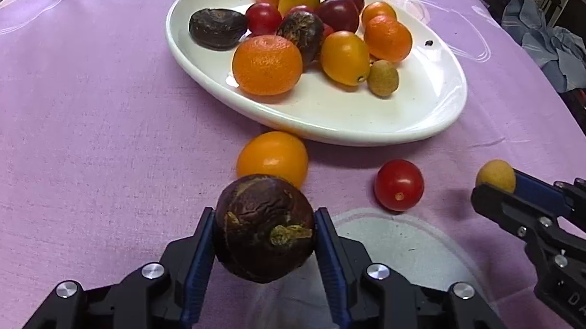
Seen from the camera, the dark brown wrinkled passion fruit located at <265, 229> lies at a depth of 4 inches.
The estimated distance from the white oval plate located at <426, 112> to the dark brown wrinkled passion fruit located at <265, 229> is 7 inches.
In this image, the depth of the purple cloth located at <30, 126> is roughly 6 inches.
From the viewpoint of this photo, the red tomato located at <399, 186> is 6 inches away.
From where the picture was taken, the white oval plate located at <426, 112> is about 8 inches away.
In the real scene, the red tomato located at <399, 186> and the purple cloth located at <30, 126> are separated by 10 inches, point to point.
